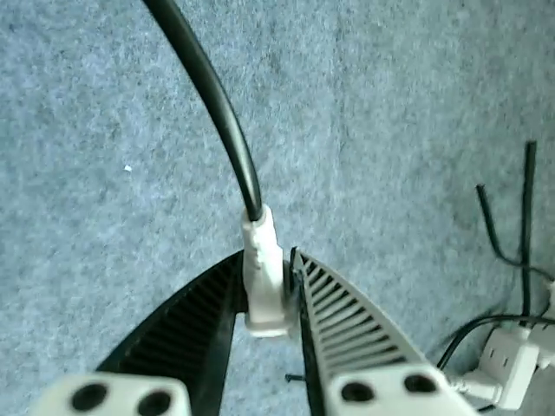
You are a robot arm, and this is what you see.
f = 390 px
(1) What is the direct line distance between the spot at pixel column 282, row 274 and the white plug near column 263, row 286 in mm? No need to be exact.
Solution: 7 mm.
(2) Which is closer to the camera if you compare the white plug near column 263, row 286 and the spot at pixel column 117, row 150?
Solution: The white plug near column 263, row 286.
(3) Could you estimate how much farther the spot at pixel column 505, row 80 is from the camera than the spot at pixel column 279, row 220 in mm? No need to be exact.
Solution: 41 mm.
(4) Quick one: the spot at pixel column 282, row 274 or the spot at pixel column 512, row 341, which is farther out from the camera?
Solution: The spot at pixel column 512, row 341.
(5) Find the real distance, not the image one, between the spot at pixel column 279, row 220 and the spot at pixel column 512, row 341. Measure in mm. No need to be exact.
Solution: 202 mm.
